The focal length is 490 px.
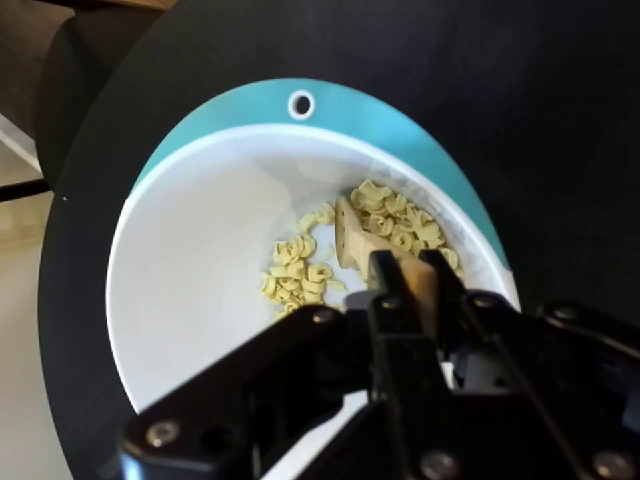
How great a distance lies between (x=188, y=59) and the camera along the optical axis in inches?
18.00

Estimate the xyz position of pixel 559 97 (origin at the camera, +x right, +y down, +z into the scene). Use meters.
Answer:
(0.173, -0.103, 0.353)

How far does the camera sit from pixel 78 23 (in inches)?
34.04

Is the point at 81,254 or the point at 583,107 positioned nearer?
the point at 583,107

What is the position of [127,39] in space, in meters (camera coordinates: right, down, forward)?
(-0.321, -0.336, 0.820)

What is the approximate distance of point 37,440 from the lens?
0.873 meters

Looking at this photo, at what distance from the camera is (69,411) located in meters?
0.671

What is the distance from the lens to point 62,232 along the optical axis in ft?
1.908

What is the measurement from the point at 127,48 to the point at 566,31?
0.706 metres

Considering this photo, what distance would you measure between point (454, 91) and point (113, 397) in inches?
21.56

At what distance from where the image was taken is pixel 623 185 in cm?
35.3

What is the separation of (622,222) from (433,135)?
15.3cm

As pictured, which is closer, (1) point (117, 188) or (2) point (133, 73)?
(2) point (133, 73)

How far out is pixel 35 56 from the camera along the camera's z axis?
1.531 meters

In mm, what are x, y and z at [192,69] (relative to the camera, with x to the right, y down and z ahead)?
(-119, -159, 458)

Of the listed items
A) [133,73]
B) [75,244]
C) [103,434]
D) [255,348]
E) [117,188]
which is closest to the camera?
[255,348]

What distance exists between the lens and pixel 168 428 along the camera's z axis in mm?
87

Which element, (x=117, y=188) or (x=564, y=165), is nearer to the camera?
(x=564, y=165)

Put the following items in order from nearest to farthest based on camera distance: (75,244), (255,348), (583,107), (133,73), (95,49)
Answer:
1. (255,348)
2. (583,107)
3. (133,73)
4. (75,244)
5. (95,49)

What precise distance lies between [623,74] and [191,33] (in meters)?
0.353

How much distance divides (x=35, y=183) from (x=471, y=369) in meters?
1.139

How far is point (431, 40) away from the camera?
374 millimetres
